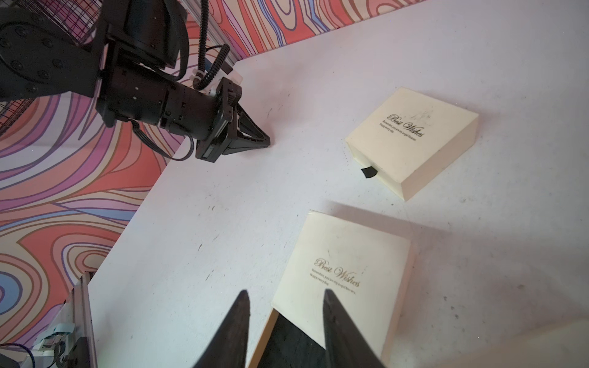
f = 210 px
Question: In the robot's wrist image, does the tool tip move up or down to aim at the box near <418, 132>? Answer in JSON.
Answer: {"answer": "up"}

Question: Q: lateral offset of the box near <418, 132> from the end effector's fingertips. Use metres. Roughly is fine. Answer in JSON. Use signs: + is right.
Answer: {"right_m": 0.12}

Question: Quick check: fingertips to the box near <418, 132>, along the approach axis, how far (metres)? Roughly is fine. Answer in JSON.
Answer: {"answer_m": 0.13}

